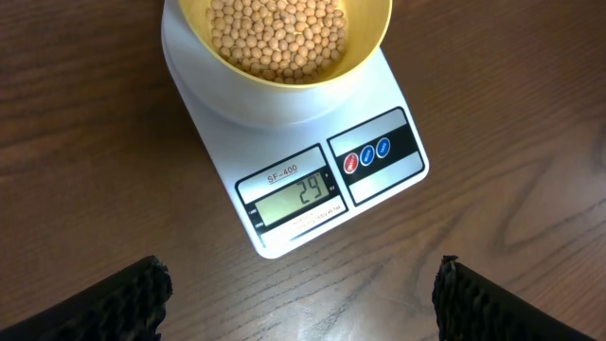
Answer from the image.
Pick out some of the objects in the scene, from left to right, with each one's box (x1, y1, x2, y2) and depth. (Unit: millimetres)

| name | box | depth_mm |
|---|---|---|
| white digital kitchen scale | [162, 1, 429, 259] | 222 |
| yellow bowl | [179, 0, 392, 91] | 194 |

